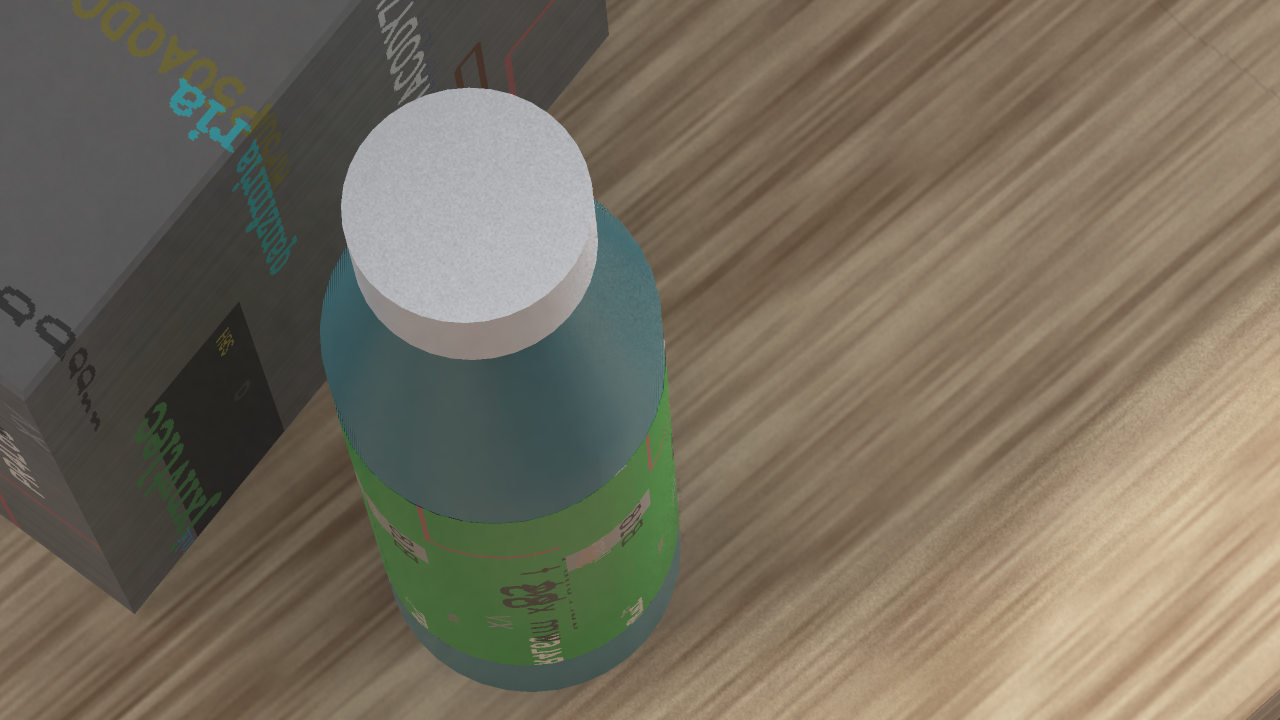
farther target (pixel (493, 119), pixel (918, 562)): Pixel (918, 562)
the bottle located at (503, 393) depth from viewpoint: 52.6 centimeters
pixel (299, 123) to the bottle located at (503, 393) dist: 6.5 centimeters
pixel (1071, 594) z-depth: 63.6 centimeters
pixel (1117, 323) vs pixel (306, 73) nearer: Pixel (306, 73)
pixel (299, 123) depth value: 57.2 centimeters
